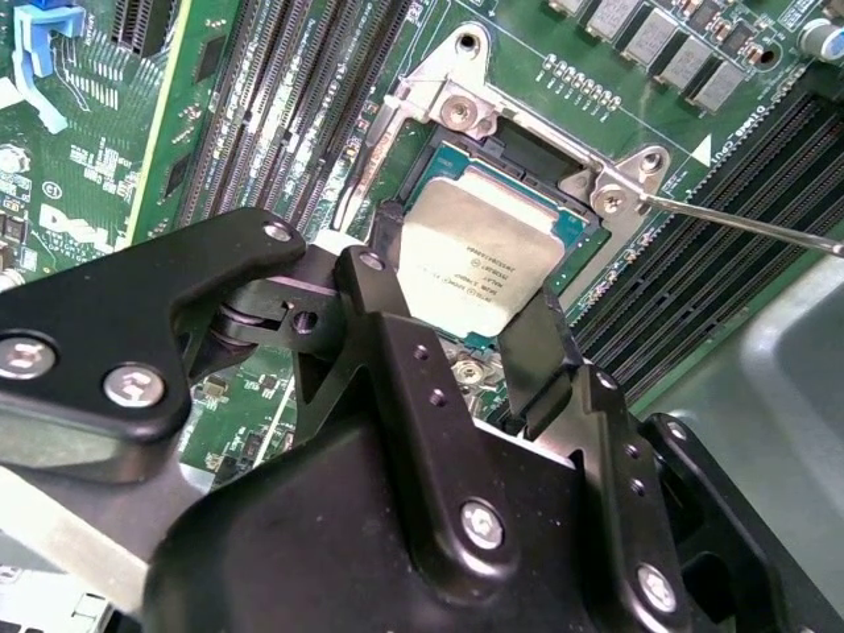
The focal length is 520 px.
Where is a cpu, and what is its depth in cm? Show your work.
Location: (482, 251)
Opposite edges: (406, 213), (538, 288)
Apparent size = √((538 − 406)² + (288 − 213)²) = 152 px
Actual size ≈ 4.4 cm
Distance = focal length × actual size ÷ apparent size = 520 × 4.4 ÷ 152 = 15.1 cm
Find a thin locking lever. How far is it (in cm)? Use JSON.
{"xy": [753, 227], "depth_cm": 10.6}
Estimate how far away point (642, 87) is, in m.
0.125
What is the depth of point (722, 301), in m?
0.156
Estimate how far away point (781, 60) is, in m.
0.120
